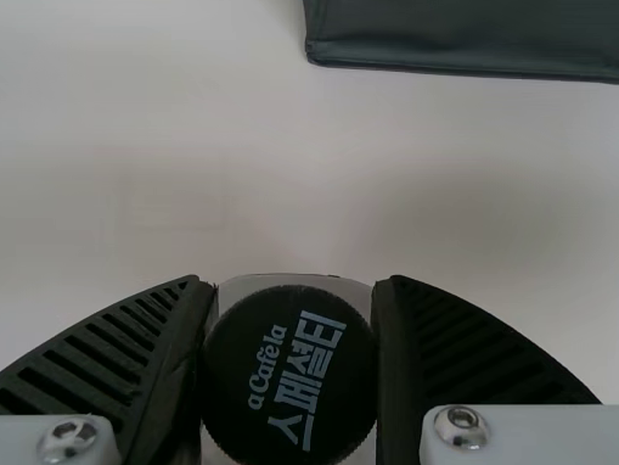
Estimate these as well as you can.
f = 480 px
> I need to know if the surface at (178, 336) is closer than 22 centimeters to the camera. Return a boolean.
true
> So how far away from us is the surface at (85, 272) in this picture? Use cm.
28.5 centimeters
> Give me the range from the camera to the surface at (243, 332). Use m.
0.099 meters
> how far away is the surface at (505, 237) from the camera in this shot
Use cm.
33.7 centimeters
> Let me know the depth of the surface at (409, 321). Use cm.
9.9 centimeters
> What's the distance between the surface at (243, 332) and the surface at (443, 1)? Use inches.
12.1 inches
